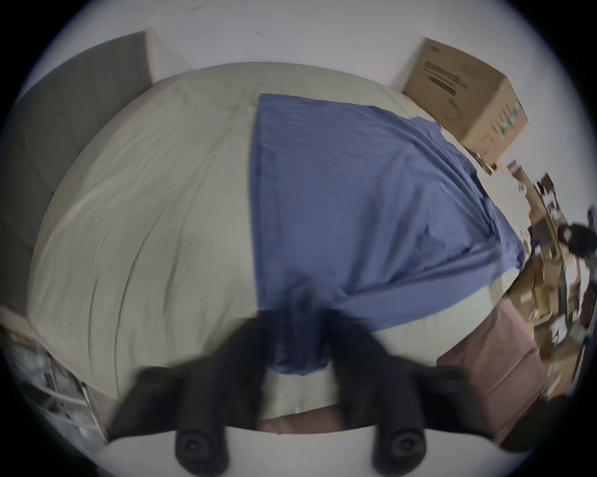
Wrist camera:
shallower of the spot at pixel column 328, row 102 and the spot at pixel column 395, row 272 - The spot at pixel column 395, row 272
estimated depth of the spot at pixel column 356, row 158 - 22 cm
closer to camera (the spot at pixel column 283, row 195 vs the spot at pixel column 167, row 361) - The spot at pixel column 167, row 361
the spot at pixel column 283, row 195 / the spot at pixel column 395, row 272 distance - 14 cm
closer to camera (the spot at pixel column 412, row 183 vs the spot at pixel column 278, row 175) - The spot at pixel column 278, row 175
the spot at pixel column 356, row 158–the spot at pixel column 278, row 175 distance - 11 cm
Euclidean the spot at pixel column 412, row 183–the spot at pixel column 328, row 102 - 26 cm
